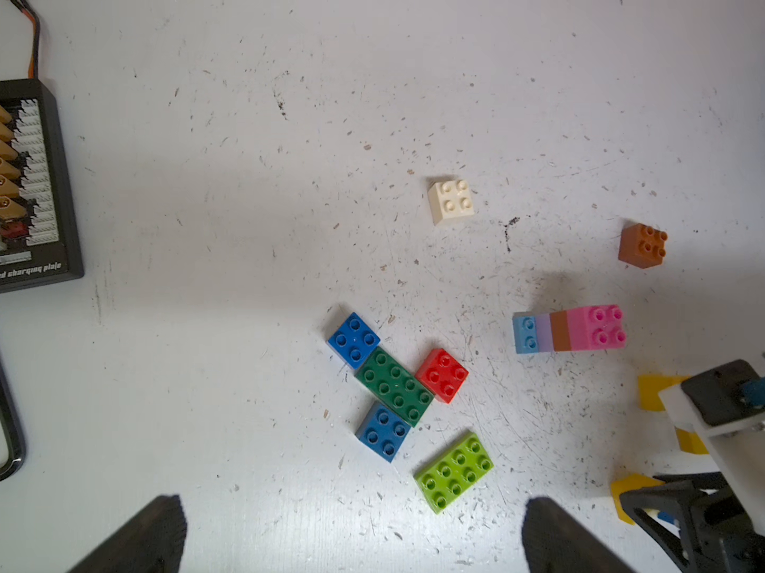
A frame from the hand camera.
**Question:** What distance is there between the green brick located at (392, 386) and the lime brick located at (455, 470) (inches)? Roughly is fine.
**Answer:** 3

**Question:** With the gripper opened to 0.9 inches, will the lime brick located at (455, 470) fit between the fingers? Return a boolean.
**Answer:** false

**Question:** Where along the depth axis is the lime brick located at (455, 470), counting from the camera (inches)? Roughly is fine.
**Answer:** 12

